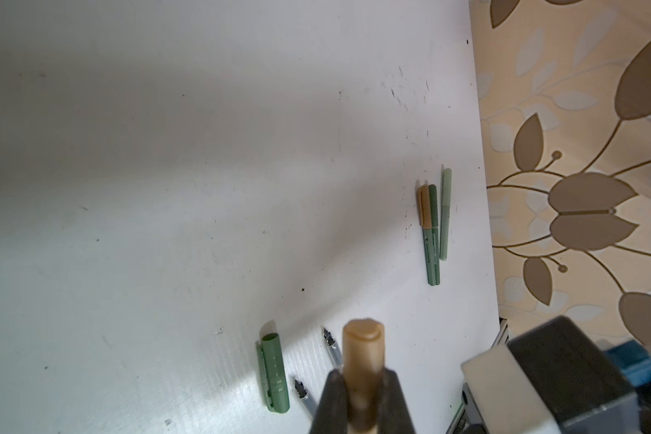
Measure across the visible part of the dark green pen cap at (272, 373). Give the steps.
Real size: about 5.9 cm
Opposite edges: (266, 335), (279, 413)
Size in pixels = sqrt((279 - 266)^2 + (413 - 335)^2) = 79 px
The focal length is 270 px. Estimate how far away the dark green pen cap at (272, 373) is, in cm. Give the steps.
Depth = focal length * real size / size in pixels = 270 * 5.9 / 79 = 20.2 cm
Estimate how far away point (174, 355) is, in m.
0.168
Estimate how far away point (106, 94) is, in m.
0.147
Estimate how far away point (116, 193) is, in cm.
15.0
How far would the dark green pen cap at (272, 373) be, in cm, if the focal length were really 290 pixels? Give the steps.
Depth = focal length * real size / size in pixels = 290 * 5.9 / 79 = 21.7 cm
